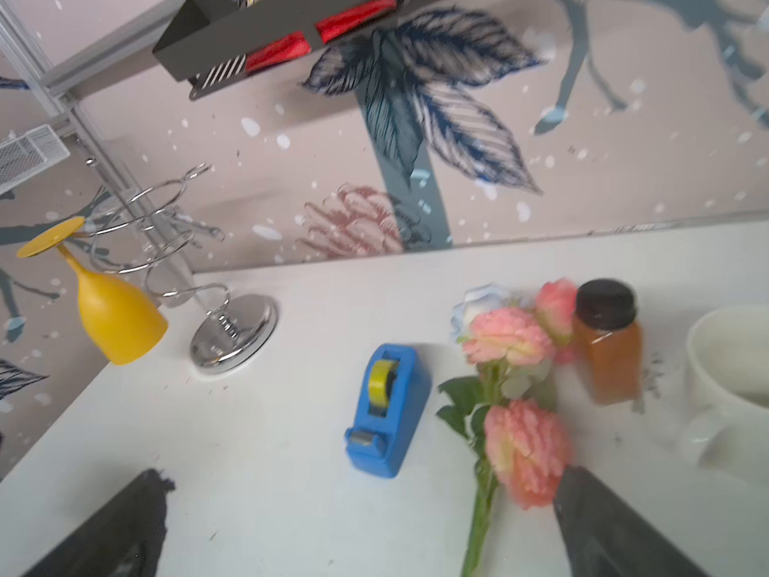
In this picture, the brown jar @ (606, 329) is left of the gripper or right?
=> Right!
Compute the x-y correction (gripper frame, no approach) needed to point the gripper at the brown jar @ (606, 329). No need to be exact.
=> It's 7 in right and 4 in down in the gripper's frame.
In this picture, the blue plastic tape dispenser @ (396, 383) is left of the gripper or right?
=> Right!
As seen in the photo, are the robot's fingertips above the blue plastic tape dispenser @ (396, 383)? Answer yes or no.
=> No.
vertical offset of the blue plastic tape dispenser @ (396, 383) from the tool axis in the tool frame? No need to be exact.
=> Move the gripper 8 in down.
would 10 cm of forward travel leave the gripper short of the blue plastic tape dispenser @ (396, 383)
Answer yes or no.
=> Yes
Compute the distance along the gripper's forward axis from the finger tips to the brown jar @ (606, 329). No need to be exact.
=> That'd be 8 in.
